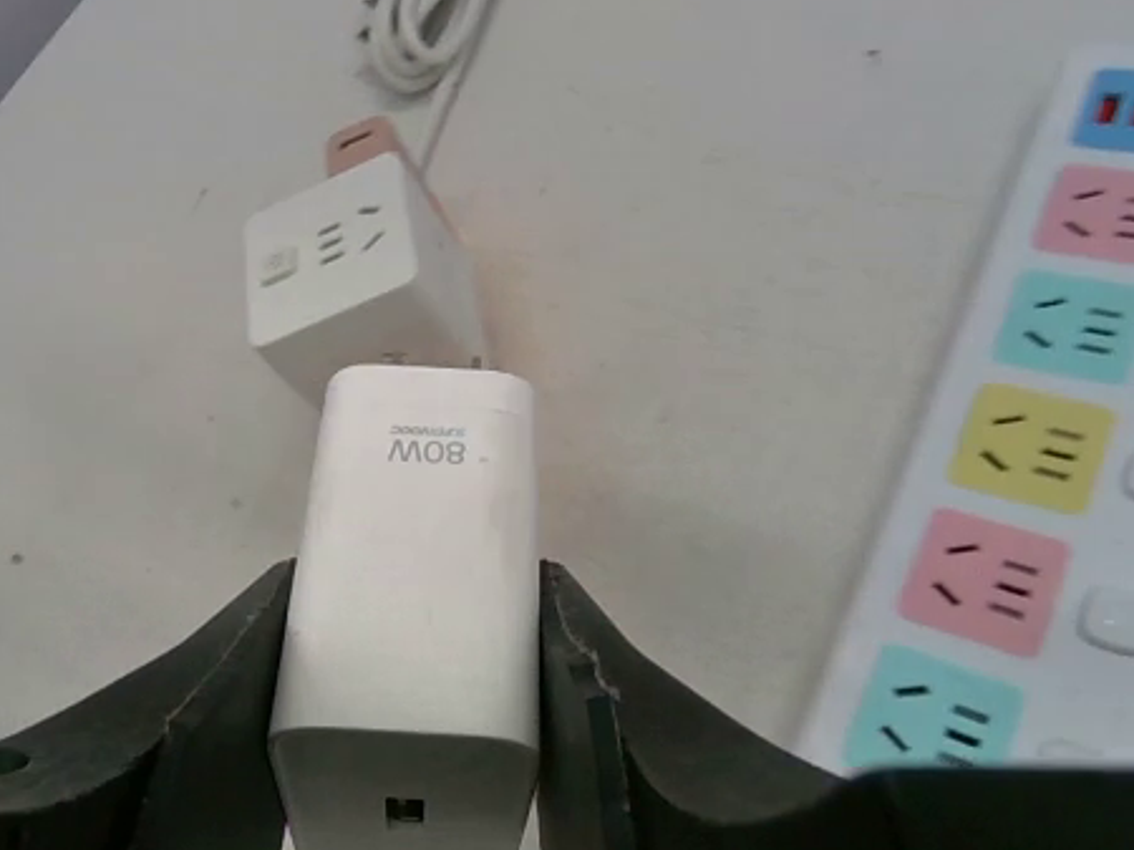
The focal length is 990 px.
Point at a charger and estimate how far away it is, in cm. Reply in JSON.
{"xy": [412, 591], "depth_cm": 11.9}
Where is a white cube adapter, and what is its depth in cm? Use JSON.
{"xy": [361, 278], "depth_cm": 29.7}
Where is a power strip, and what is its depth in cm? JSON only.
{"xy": [1077, 427], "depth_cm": 26.5}
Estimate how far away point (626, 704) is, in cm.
9.2
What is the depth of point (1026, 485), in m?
0.262
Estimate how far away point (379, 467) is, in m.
0.129
